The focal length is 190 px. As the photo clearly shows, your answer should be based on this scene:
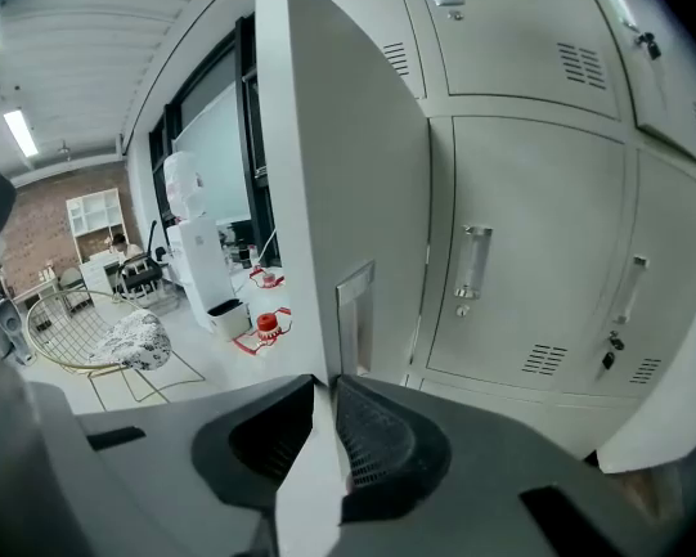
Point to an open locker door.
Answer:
(346, 165)

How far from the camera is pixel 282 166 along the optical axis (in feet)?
0.24

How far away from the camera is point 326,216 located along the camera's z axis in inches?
3.39

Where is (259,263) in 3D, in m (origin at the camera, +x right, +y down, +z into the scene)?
(-0.647, -0.116, 1.330)

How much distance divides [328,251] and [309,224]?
1.8 cm

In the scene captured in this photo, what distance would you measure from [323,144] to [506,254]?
281 mm

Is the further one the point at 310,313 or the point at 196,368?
the point at 196,368

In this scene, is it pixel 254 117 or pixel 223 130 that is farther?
pixel 223 130

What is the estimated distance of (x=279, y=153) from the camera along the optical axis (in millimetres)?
70

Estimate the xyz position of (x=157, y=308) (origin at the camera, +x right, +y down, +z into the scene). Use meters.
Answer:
(-2.242, 0.343, 1.675)

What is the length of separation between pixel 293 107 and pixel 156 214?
160.93 inches

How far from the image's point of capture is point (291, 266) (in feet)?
0.28

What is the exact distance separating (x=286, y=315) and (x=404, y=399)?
0.62 meters

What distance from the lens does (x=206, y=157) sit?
4.968 feet

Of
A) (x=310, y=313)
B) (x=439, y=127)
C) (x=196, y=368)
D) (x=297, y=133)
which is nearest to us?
(x=297, y=133)

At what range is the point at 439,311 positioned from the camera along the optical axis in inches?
12.21

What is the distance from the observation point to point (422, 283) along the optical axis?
29.9 centimetres

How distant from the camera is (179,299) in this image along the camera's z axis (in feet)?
6.12
